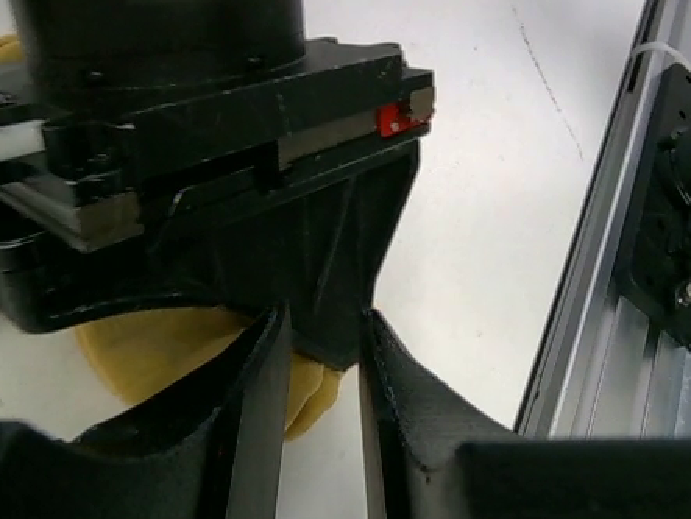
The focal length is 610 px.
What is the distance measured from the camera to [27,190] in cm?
8.9

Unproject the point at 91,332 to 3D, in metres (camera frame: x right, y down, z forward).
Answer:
(-0.071, 0.021, 0.171)

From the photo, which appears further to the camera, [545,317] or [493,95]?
[493,95]

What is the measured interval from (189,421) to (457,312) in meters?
0.18

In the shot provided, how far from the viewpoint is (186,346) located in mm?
176

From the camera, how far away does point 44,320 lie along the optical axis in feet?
0.31

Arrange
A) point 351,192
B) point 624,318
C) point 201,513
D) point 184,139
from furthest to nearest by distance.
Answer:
point 624,318
point 351,192
point 184,139
point 201,513

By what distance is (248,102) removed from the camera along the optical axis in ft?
0.33

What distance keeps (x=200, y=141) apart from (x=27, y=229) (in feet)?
0.10

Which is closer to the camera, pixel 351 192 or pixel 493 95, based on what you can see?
pixel 351 192

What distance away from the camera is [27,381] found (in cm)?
16.9

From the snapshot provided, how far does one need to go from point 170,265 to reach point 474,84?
0.24 meters

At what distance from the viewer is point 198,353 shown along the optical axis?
177mm

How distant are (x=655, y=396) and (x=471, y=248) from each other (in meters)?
0.12

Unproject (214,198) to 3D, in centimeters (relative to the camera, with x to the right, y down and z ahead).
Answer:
(-2.3, -1.1, 10.9)

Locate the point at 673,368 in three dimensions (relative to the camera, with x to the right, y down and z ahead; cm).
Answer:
(16.1, 5.4, 29.9)

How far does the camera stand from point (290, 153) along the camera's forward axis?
0.12m

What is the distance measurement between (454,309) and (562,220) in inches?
3.61

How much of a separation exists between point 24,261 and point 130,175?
0.069 ft

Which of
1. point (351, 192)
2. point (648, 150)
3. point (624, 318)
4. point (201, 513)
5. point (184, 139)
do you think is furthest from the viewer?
point (648, 150)

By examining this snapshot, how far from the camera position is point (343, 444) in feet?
0.68

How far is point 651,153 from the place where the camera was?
348 millimetres

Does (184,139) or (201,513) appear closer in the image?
(201,513)
